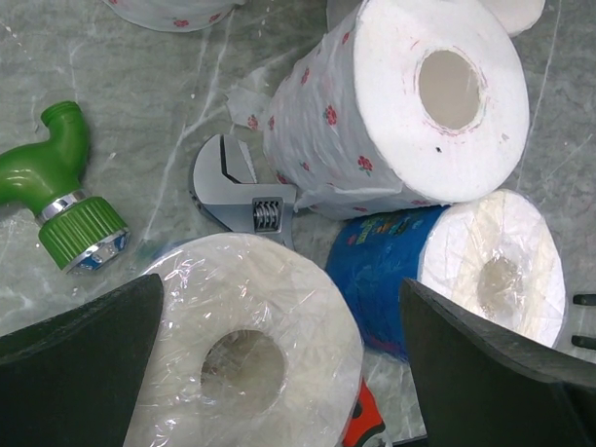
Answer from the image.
Is 'go left' good advice for getting the gripper to the plastic-wrapped roll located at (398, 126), judging by the camera view? No.
Which way should the gripper drift, right or left, to bump into the plastic-wrapped roll? Right.
